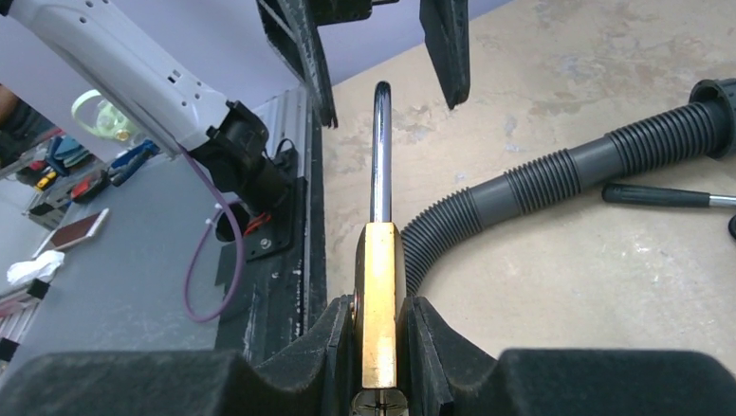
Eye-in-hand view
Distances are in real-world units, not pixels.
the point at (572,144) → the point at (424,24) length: 298mm
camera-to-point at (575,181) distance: 368mm
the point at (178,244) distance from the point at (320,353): 625mm
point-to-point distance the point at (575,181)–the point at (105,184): 914mm
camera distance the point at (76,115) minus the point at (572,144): 443mm
